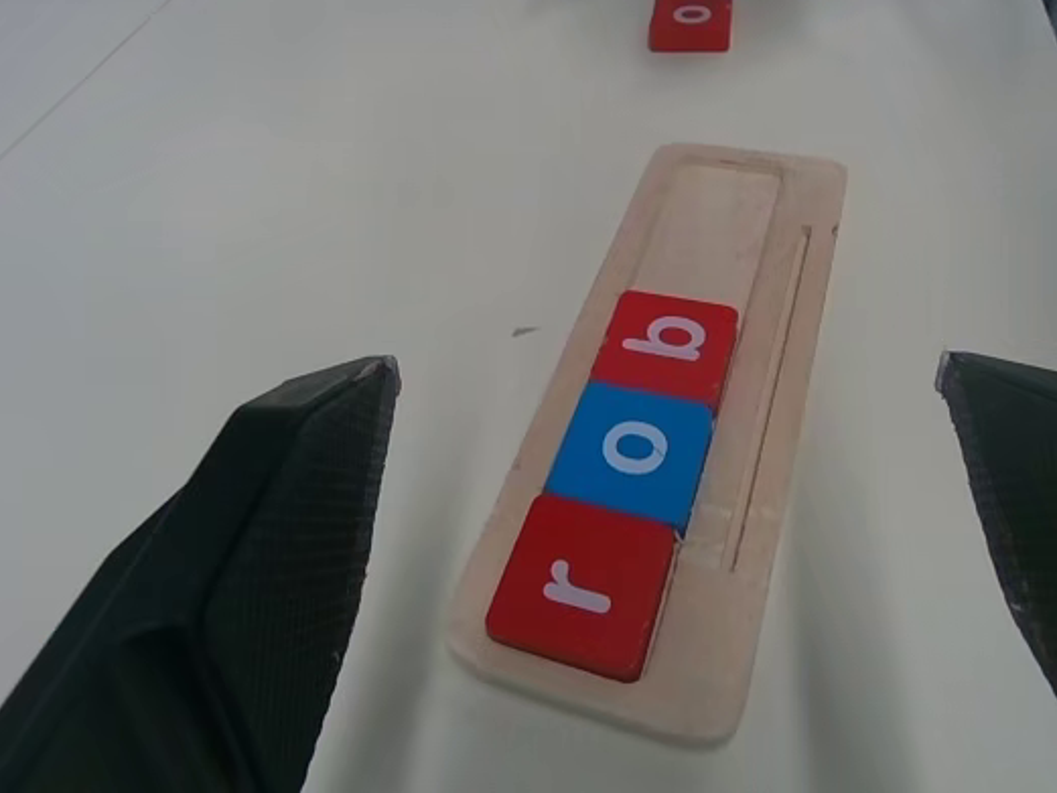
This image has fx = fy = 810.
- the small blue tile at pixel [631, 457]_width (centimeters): 2.6
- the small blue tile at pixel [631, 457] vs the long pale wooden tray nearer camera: small blue tile
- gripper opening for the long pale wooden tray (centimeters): 5.2
